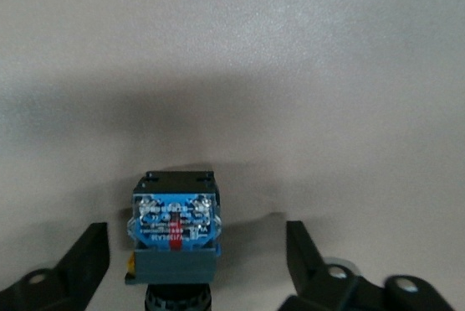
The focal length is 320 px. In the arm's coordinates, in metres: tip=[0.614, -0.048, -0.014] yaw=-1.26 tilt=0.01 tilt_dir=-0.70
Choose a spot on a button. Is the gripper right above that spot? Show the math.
Button: pixel (175, 231)
Spot straight below the gripper: (197, 229)
Gap right in the image ≈ -0.007 m
Gap up in the image ≈ 0.016 m
Image right, in the arm's axes = (cos(yaw), sin(yaw)) = (cos(-1.26), sin(-1.26)) = (0.306, -0.952)
Image up, in the arm's axes = (-sin(yaw), cos(yaw)) = (0.952, 0.306)
Move = gap right × image right + gap up × image up = -0.007 × (0.306, -0.952) + 0.016 × (0.952, 0.306) = (0.013, 0.012) m
Goal = tip + move = (0.614, -0.048) + (0.013, 0.012) = (0.627, -0.036) m
Length of the move = √(0.013² + 0.012²) = 0.018 m
Lined up (within 0.02 m)? 0.018 < 0.02, so yes
